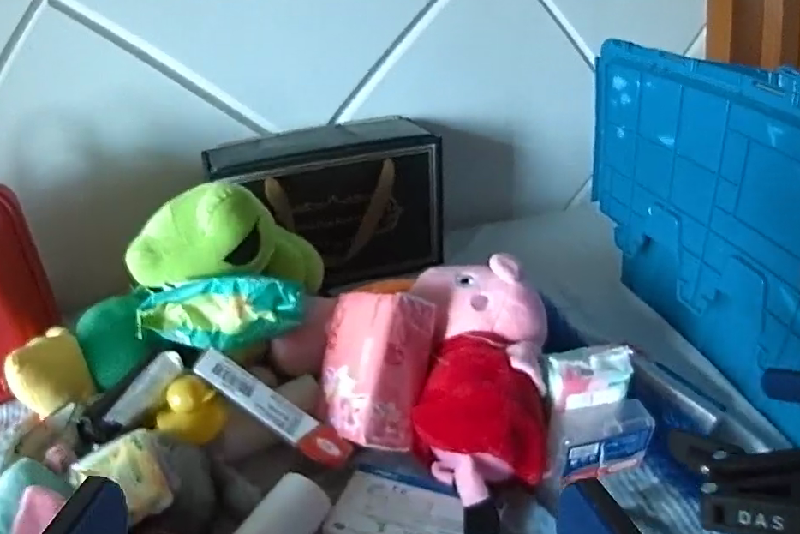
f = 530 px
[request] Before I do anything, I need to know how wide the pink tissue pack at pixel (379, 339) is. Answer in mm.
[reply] Approximately 83 millimetres.
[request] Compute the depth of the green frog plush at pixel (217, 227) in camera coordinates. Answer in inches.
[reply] I'd say 16.6 inches.
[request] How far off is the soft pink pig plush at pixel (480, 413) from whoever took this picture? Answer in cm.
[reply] Its depth is about 36.1 centimetres.
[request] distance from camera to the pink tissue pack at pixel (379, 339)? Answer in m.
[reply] It's 0.388 metres away.
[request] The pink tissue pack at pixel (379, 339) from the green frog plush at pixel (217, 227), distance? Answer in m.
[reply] Approximately 0.163 metres.
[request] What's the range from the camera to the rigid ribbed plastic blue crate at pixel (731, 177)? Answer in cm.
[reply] The rigid ribbed plastic blue crate at pixel (731, 177) sits about 34.8 centimetres away.
